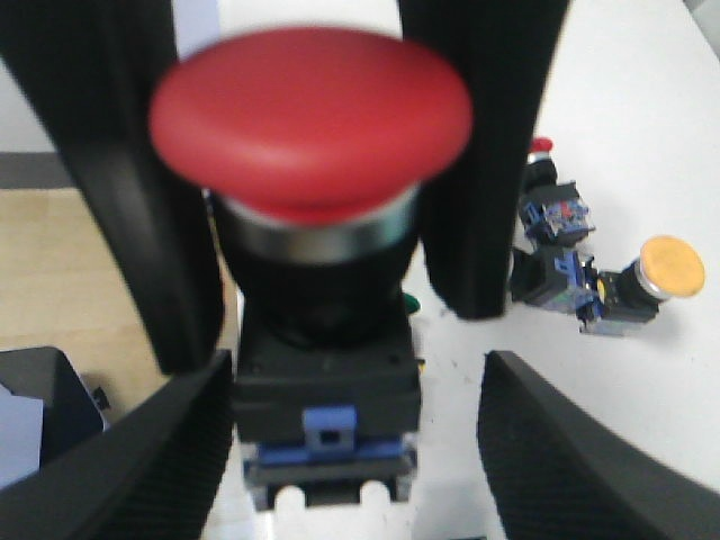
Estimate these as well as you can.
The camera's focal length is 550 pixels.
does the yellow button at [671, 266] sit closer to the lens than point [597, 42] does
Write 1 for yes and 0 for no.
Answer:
1
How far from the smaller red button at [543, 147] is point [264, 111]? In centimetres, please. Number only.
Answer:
34.6
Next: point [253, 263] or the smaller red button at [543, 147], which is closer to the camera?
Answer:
point [253, 263]
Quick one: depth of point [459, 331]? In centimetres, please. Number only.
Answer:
36.8
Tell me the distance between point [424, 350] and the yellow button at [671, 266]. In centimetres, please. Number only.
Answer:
15.3
